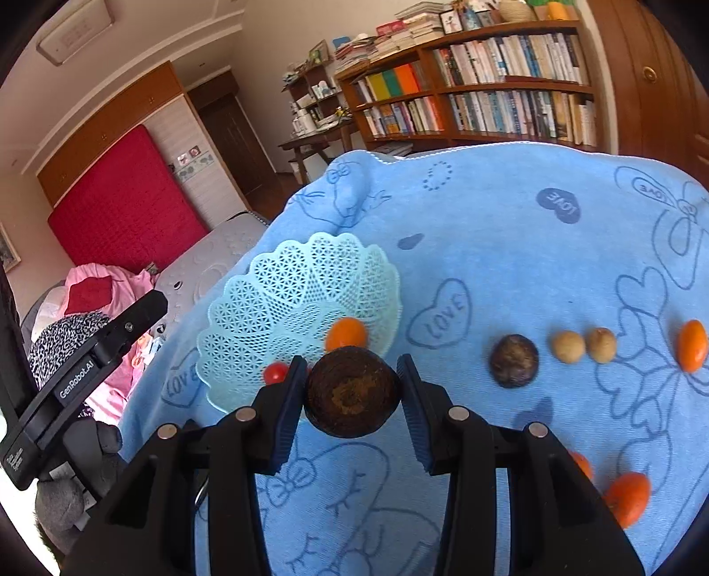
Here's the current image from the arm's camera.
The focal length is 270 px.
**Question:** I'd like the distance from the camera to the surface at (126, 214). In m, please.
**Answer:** 2.238m

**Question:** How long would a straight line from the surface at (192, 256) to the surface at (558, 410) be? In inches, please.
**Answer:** 92.6in

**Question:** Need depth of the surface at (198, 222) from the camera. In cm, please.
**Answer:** 284.2cm

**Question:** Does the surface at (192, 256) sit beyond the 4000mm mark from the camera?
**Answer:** No

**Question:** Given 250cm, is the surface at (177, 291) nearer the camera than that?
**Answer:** Yes

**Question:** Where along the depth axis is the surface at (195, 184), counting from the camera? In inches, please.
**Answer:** 115.3in

